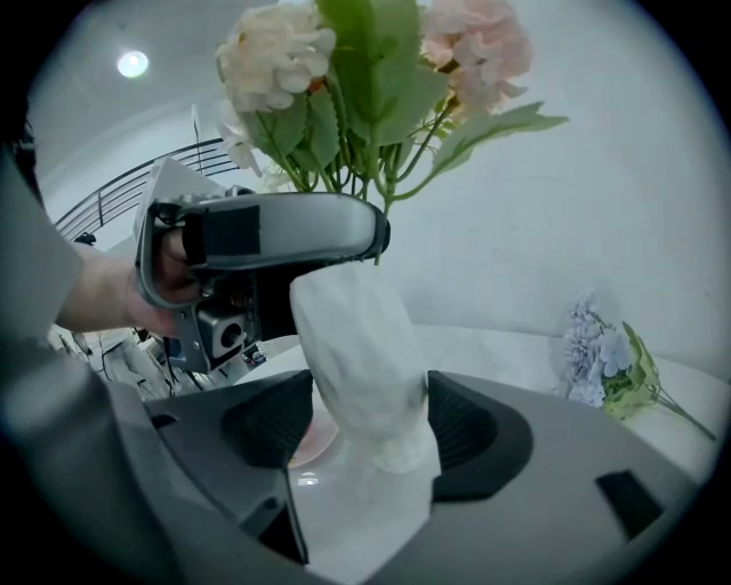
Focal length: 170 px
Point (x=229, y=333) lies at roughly 9.8cm from the camera.
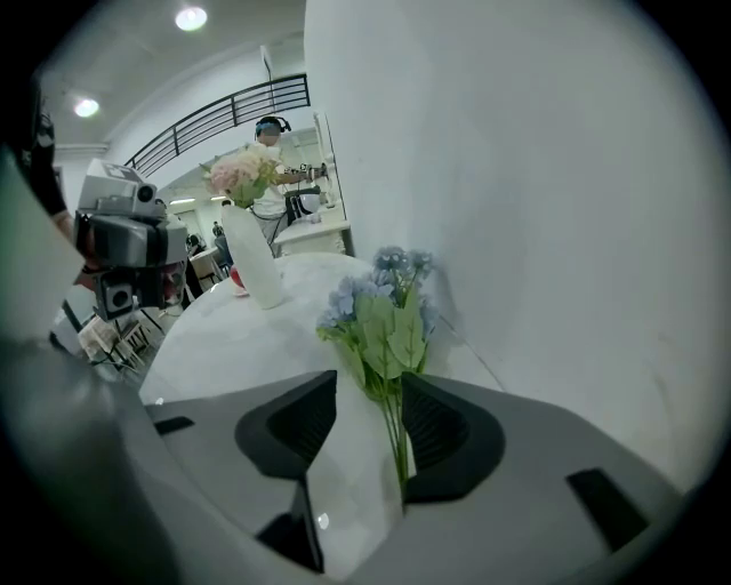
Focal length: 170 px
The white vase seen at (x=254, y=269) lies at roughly 28.0cm from the camera.
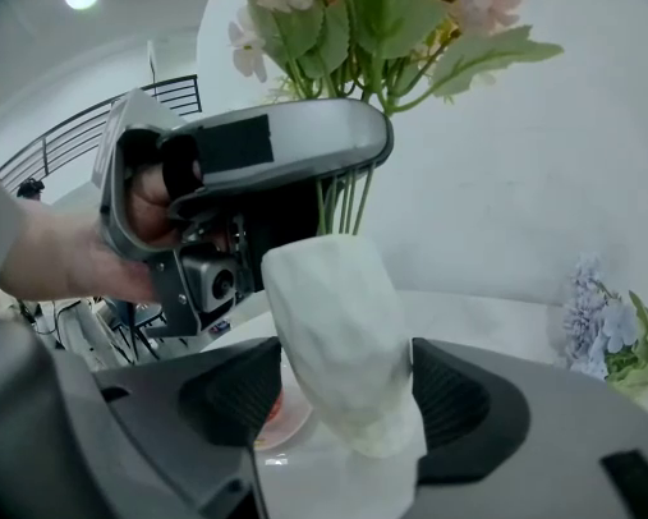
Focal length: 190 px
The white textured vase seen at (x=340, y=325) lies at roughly 5.8cm from the camera.
